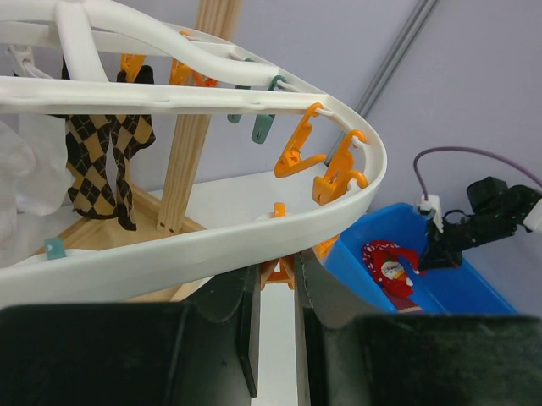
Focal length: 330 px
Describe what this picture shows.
A dark gripper is at a white hanging rack with orange and teal clips, with argyle and white fabric items hanging at the left and a black robot arm over a blue bin containing a red item at the right.

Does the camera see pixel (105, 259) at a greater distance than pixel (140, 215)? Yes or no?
No.

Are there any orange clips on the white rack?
Yes, several orange clips are attached to the white rack.

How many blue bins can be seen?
There is one blue bin.

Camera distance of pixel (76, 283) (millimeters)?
85 mm.

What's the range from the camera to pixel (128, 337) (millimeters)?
32 mm.

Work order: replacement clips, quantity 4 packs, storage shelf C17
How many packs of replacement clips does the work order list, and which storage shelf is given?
The work order lists 4 packs of replacement clips, on storage shelf C17.

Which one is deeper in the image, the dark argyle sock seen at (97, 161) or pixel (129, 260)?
The dark argyle sock seen at (97, 161).

